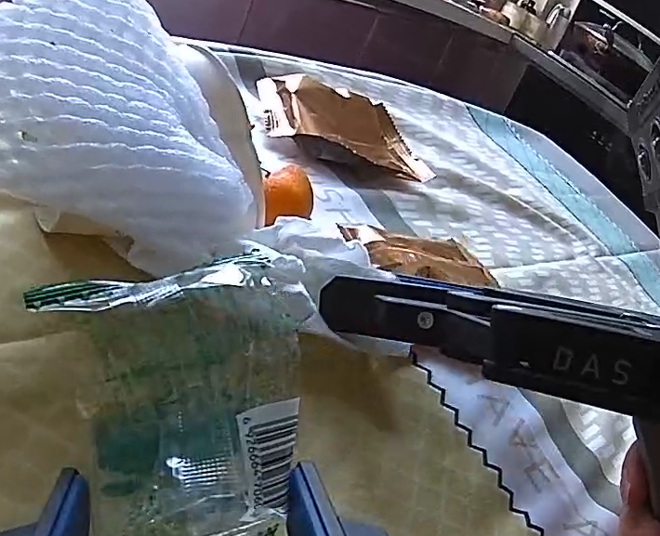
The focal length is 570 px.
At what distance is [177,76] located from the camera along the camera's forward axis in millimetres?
182

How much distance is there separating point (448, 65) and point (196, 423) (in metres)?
1.367

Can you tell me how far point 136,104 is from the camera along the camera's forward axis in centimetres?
15.5

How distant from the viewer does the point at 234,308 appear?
0.122 meters

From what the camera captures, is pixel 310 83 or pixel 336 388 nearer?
pixel 336 388

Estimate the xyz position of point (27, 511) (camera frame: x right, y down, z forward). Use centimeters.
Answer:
(-6.9, 5.7, 11.1)

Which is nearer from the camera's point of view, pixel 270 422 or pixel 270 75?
pixel 270 422

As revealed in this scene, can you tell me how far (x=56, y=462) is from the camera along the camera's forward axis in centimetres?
12.5

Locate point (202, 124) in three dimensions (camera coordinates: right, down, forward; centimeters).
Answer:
(-4.0, -4.8, 18.2)

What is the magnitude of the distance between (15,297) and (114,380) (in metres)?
0.069

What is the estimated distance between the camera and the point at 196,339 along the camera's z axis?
119mm

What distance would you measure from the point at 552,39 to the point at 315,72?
5.530ft

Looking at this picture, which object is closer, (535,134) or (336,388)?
(336,388)

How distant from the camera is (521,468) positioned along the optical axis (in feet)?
0.678

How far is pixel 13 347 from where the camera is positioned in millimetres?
144

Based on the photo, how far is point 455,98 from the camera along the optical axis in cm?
145.8

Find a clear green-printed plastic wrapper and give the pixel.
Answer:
(190, 422)

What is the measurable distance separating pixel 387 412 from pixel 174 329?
102 mm
